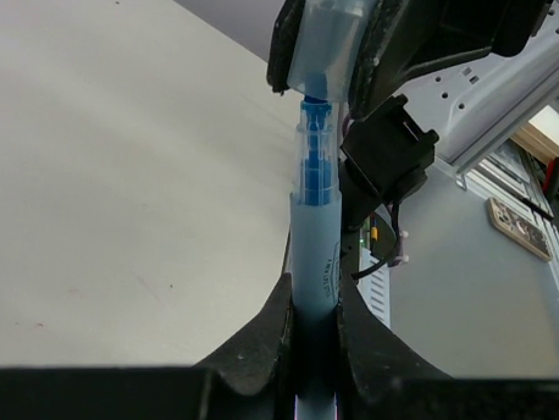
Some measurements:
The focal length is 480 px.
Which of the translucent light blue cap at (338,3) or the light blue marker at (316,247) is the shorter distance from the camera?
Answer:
From the camera's viewpoint, the closer of the translucent light blue cap at (338,3) and the light blue marker at (316,247) is the translucent light blue cap.
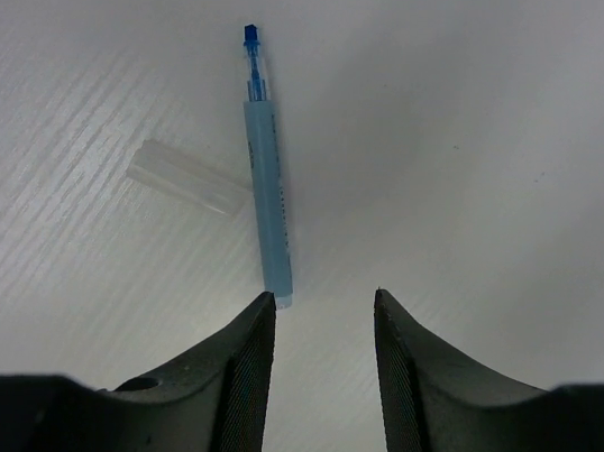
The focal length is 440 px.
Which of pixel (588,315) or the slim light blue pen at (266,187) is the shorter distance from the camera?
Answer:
From the camera's viewpoint, the closer of pixel (588,315) and the slim light blue pen at (266,187) is the slim light blue pen at (266,187).
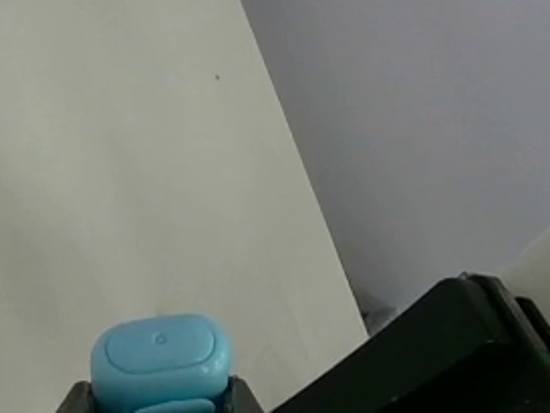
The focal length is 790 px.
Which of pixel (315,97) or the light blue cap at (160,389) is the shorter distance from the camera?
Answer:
From the camera's viewpoint, the closer of pixel (315,97) and the light blue cap at (160,389) is the light blue cap at (160,389).
